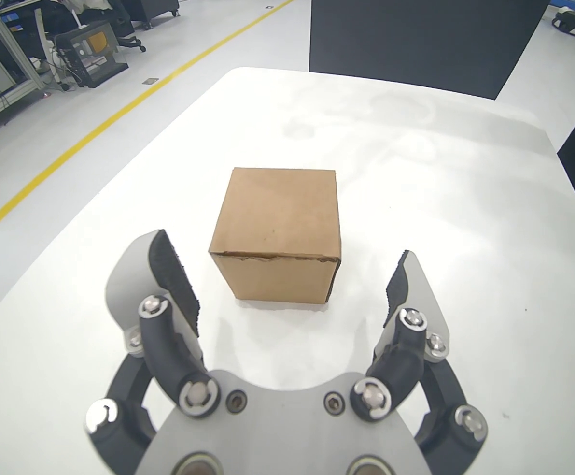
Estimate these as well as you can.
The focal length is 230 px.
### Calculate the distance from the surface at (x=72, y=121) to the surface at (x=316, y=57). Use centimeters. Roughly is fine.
approx 200 centimetres

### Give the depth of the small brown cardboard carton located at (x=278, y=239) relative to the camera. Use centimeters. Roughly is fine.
I'd say 15 centimetres.

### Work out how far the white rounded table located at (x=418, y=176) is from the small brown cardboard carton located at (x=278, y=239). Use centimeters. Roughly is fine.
The distance is about 24 centimetres.

